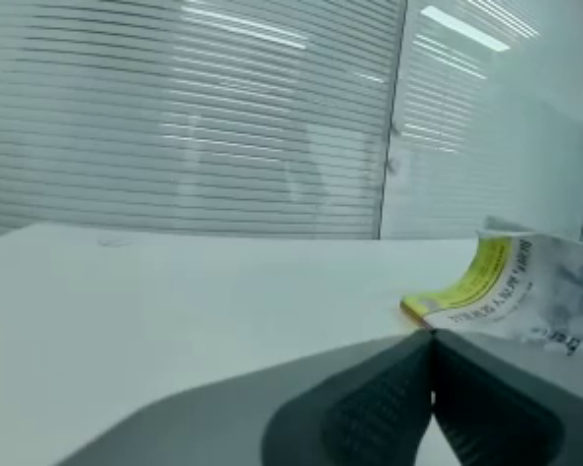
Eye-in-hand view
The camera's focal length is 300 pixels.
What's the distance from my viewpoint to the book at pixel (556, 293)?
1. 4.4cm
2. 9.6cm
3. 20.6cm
3
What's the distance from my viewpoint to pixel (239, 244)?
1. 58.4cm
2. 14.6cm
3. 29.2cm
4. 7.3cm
1
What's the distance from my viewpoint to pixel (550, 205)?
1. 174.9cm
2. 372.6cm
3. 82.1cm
3
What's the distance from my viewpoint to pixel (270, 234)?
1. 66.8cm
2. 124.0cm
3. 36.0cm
1
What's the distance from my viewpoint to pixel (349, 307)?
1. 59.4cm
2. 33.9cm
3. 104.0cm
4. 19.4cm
2
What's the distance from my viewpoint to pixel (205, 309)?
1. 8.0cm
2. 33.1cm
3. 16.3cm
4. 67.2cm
2
